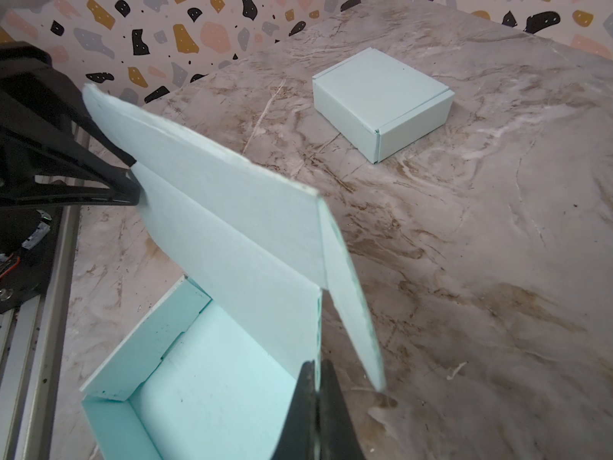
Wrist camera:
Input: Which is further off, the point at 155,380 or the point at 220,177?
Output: the point at 155,380
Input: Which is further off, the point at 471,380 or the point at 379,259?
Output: the point at 379,259
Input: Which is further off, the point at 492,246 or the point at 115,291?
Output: the point at 115,291
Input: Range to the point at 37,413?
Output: 24.0 cm
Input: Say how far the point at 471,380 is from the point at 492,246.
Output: 10.7 cm
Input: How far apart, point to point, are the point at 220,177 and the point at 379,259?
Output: 18.0 cm
